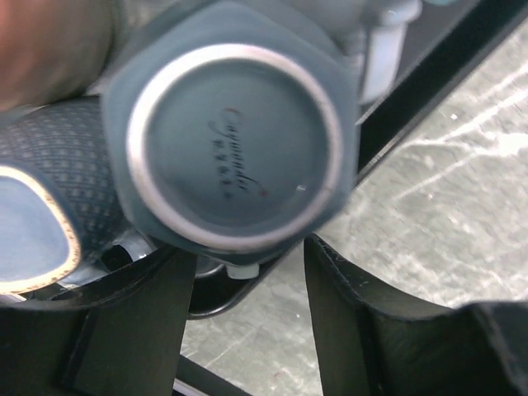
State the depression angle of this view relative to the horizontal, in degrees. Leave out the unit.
68
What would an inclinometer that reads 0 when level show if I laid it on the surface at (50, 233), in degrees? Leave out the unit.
1
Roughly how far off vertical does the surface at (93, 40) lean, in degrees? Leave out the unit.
0
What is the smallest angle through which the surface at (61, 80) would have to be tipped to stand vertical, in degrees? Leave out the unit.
1
